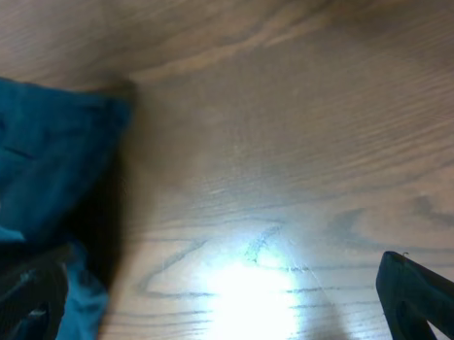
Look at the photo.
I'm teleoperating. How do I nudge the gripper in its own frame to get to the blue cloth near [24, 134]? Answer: Left by 25.0 cm; down by 6.1 cm; forward by 30.5 cm
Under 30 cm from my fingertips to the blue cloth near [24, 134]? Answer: No
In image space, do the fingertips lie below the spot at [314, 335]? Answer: No
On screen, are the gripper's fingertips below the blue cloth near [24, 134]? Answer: Yes
